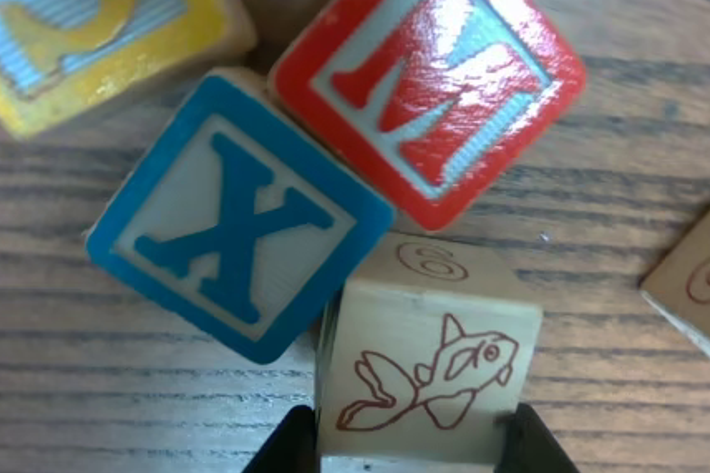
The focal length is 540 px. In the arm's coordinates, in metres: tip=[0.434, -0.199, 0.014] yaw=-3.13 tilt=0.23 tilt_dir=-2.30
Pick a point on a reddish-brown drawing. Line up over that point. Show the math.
Reddish-brown drawing: pixel (471, 365)
Where the gripper would land: (396, 435)
Offset right in the image: about 0.010 m
Offset up in the image: about 0.019 m
Image right, in the arm's axes = (cos(yaw), sin(yaw)) = (cos(-3.13), sin(-3.13)) = (-1.000, -0.012)
Image up, in the arm's axes = (-sin(yaw), cos(yaw)) = (0.012, -1.000)
Move = offset right * image right + offset up * image up = 0.010 * (-1.000, -0.012) + 0.019 * (0.012, -1.000) = (-0.010, -0.019) m
Goal = tip + move = (0.434, -0.199) + (-0.010, -0.019) = (0.424, -0.218) m
Length of the move = sqrt((-0.010)^2 + (-0.019)^2) = 0.021 m
Lined up before moving (within 0.02 m)? 0.021 >= 0.02, so no
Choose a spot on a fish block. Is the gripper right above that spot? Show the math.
Fish block: pixel (430, 326)
Where the gripper would land: (396, 435)
Offset right in the image: about 0.003 m
Offset up in the image: about 0.026 m
Image right, in the arm's axes = (cos(yaw), sin(yaw)) = (cos(-3.13), sin(-3.13)) = (-1.000, -0.012)
Image up, in the arm's axes = (-sin(yaw), cos(yaw)) = (0.012, -1.000)
Move = offset right * image right + offset up * image up = 0.003 * (-1.000, -0.012) + 0.026 * (0.012, -1.000) = (-0.003, -0.026) m
Goal = tip + move = (0.434, -0.199) + (-0.003, -0.026) = (0.431, -0.225) m
Length of the move = sqrt((-0.003)^2 + (-0.026)^2) = 0.026 m
Lined up (within 0.02 m)? 0.026 >= 0.02, so no
